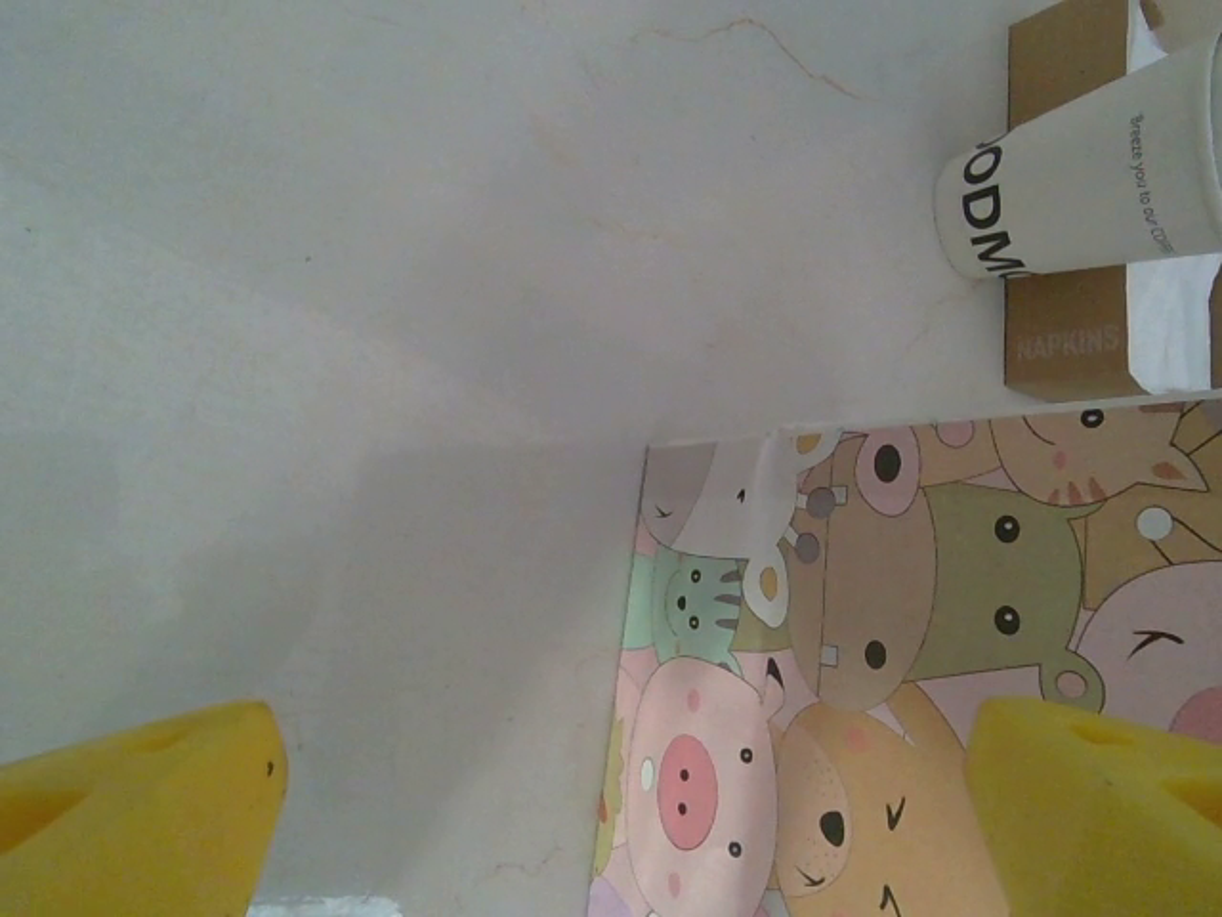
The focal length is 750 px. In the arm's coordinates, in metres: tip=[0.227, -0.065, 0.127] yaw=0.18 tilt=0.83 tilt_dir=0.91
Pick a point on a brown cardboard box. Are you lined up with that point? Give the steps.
Brown cardboard box: pixel (1066, 319)
Going straight down, the gripper lands at: (330, 628)
Error right in the image: about 0.347 m
Error up in the image: about 0.120 m
Image right, in the arm's axes = (cos(yaw), sin(yaw)) = (cos(0.18), sin(0.18)) = (0.984, 0.179)
Image up, in the arm's axes = (-sin(yaw), cos(yaw)) = (-0.179, 0.984)
Move = error right * image right + error up * image up = 0.347 * (0.984, 0.179) + 0.120 * (-0.179, 0.984) = (0.320, 0.180) m
New position = tip + move = (0.227, -0.065) + (0.320, 0.180) = (0.547, 0.115) m
Distance to move = sqrt(0.320^2 + 0.180^2) = 0.367 m
Lined up (within 0.02 m)? 0.367 >= 0.02, so no
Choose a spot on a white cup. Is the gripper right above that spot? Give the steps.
White cup: pixel (1100, 182)
Going straight down, the gripper lands at: (330, 628)
Error right in the image: about 0.274 m
Error up in the image: about 0.156 m
Image right, in the arm's axes = (cos(yaw), sin(yaw)) = (cos(0.18), sin(0.18)) = (0.984, 0.179)
Image up, in the arm's axes = (-sin(yaw), cos(yaw)) = (-0.179, 0.984)
Move = error right * image right + error up * image up = 0.274 * (0.984, 0.179) + 0.156 * (-0.179, 0.984) = (0.242, 0.203) m
New position = tip + move = (0.227, -0.065) + (0.242, 0.203) = (0.469, 0.138) m
Distance to move = sqrt(0.242^2 + 0.203^2) = 0.316 m
Lined up (within 0.02 m)? 0.316 >= 0.02, so no
